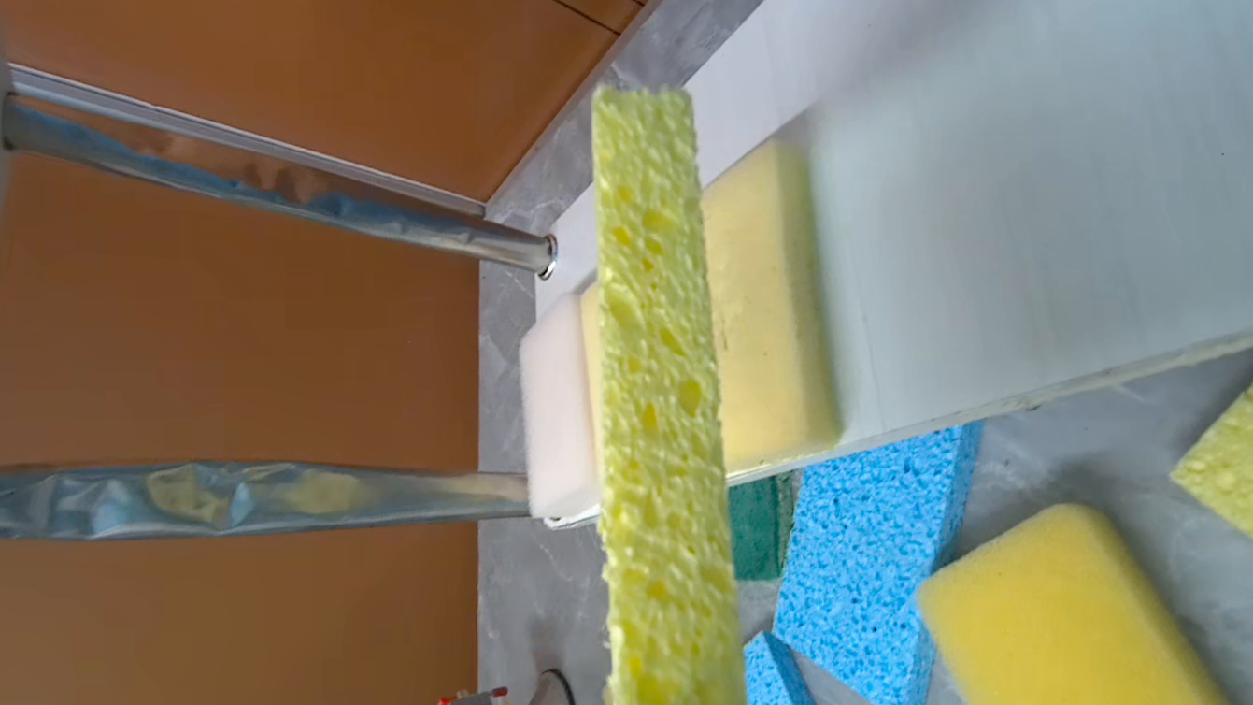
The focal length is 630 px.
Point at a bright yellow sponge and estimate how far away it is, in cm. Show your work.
Position in the image: (675, 601)
Edge pixels: (601, 535), (728, 526)
Size in the image = sqrt((728 - 601)^2 + (535 - 526)^2) = 127 px
True size: about 1.7 cm
Distance from the camera = focal length * true size / size in the image = 630 * 1.7 / 127 = 8.4 cm
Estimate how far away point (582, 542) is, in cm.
50.7
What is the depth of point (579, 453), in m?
0.340
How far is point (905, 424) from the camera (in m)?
0.213
